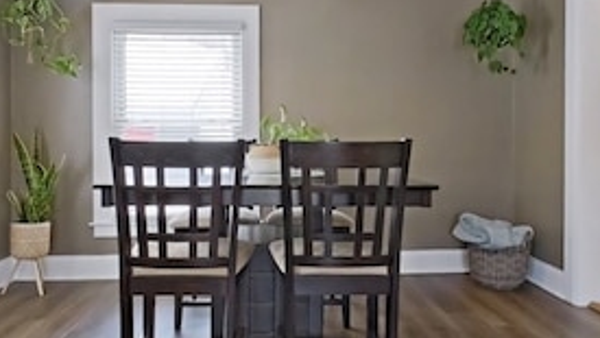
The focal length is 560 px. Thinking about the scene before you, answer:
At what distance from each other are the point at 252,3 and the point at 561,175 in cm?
262

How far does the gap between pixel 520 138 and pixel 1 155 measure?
4004mm

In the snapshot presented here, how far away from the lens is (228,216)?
228 centimetres

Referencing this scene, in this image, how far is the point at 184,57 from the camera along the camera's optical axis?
14.4ft

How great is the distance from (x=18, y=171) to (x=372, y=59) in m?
2.93

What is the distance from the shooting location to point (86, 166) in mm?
4389

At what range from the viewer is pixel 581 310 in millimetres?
3663

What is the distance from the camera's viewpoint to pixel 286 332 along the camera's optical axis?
198 cm

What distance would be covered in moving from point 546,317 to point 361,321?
3.74 ft

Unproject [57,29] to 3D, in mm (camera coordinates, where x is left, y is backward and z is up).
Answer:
(1870, -4250, 1082)

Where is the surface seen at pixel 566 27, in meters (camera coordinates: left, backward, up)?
(-1.78, -3.78, 0.96)

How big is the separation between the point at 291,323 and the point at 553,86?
117 inches

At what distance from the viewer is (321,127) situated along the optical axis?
179 inches

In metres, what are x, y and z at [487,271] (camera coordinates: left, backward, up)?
(-1.36, -4.17, -0.74)

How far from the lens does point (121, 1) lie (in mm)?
4338

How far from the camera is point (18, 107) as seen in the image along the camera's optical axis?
4319 millimetres

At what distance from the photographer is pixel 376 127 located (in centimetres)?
459

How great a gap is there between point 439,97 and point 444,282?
1469 mm
